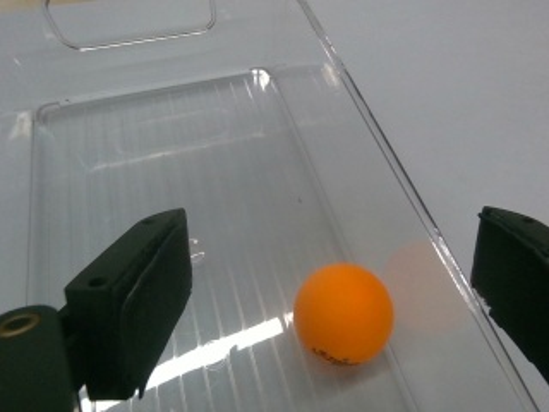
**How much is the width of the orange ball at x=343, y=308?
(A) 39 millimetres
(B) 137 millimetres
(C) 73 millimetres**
A

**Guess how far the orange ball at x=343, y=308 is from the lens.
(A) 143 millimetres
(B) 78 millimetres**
A

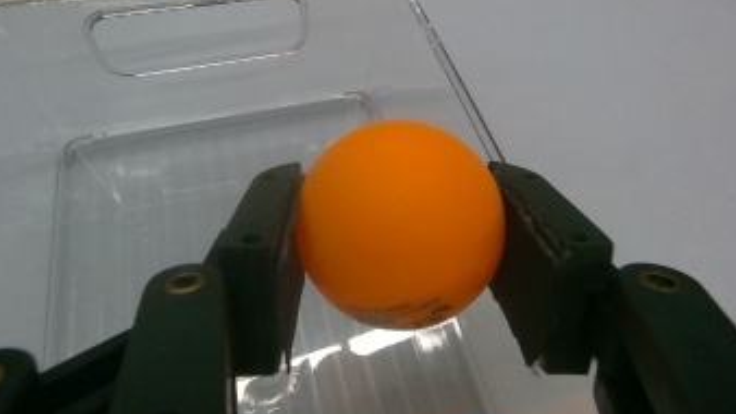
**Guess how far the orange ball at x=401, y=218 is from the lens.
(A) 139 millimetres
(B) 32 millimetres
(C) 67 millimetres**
C

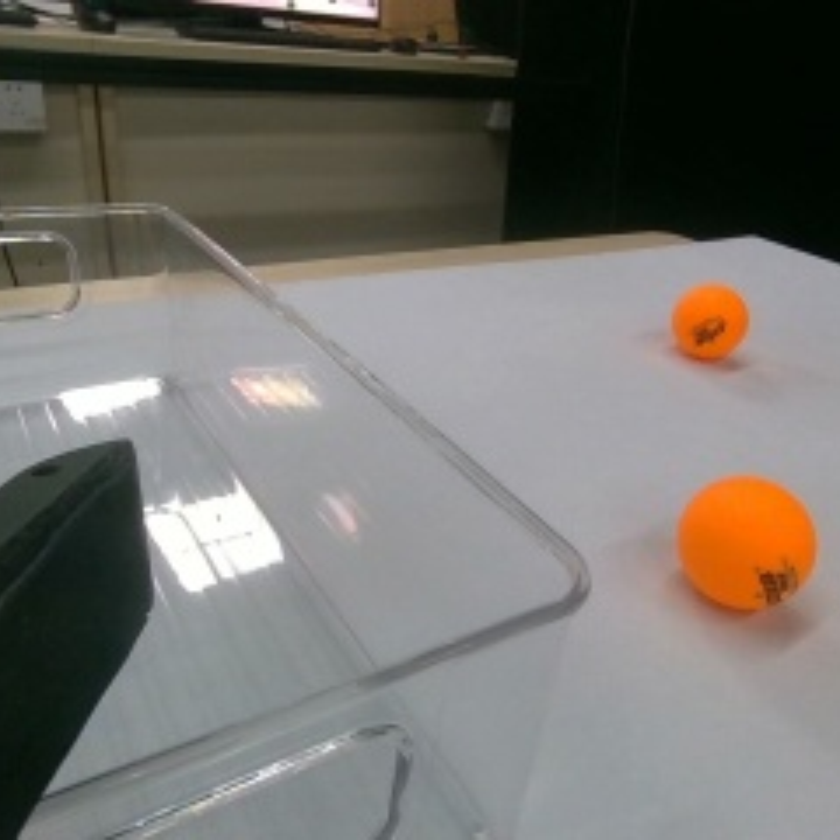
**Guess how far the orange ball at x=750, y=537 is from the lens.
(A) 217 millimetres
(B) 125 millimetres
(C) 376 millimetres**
A

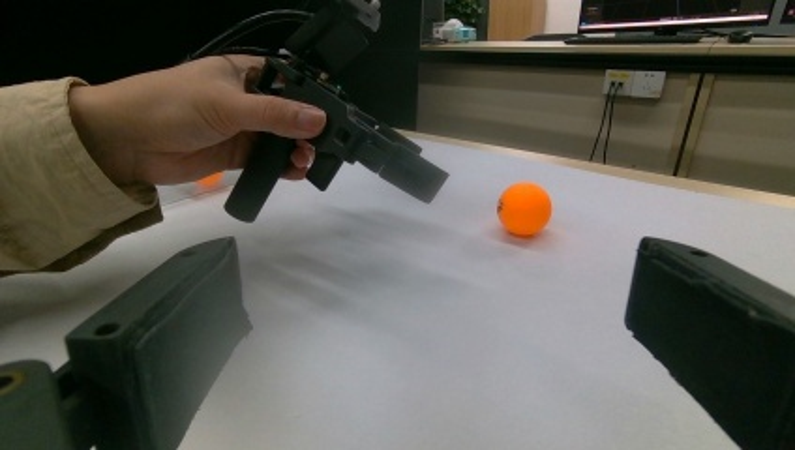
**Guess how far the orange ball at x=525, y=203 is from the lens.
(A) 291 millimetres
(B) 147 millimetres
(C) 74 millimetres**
A

